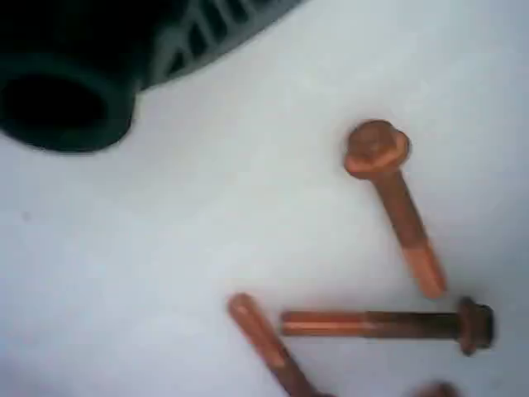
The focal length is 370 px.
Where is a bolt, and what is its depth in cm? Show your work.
Pixel: (469, 326)
Edges: (282, 326), (493, 326)
Size in the image = 493 - 282 = 211 px
Physical size ≈ 7.5 cm
Depth = focal length * physical size / size in the image = 370 * 7.5 / 211 = 13.2 cm
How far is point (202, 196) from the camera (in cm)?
12.3
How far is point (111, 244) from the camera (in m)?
0.123
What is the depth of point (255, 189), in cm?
12.6
